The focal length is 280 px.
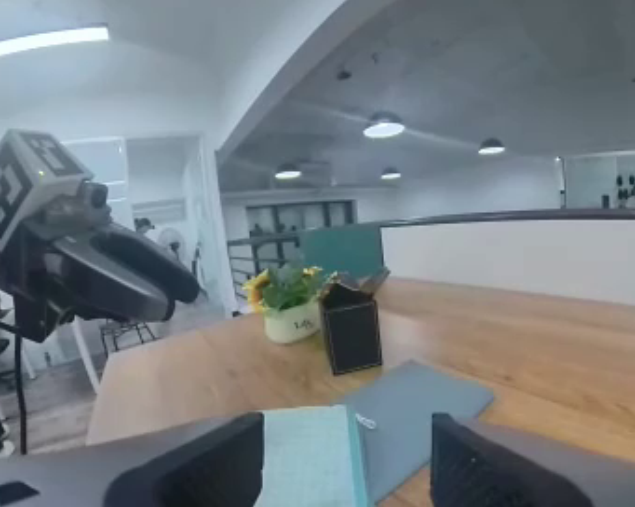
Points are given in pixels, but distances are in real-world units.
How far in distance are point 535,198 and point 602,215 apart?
598.1cm

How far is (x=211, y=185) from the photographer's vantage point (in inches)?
127.82

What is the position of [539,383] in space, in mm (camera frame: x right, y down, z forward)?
(310, 179, 300)

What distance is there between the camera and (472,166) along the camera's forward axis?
17.526ft

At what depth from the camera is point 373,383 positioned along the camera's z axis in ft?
1.264

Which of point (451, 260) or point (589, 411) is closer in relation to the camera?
point (589, 411)

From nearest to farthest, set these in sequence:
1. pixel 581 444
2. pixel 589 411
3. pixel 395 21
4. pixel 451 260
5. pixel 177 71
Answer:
pixel 581 444
pixel 589 411
pixel 451 260
pixel 395 21
pixel 177 71

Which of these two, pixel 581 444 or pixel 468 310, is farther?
pixel 468 310

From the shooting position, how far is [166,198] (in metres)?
3.677

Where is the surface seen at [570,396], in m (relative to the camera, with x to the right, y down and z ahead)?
(0.326, 0.182, 0.253)

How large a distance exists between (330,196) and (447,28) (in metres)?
3.661

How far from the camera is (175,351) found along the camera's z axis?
650 mm

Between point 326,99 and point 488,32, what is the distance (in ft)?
7.410

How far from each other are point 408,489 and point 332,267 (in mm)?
1309

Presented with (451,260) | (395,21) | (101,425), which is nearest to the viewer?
(101,425)

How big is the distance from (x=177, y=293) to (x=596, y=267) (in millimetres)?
842

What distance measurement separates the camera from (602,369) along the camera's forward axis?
27.3 centimetres

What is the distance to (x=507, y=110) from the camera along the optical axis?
4033 millimetres

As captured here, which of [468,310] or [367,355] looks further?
[468,310]

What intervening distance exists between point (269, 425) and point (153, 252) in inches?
8.73

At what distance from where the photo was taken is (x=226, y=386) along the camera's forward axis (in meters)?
0.452

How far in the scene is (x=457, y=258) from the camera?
85.7cm

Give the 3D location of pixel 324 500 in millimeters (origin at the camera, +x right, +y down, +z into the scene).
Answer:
(2, 208, 188)
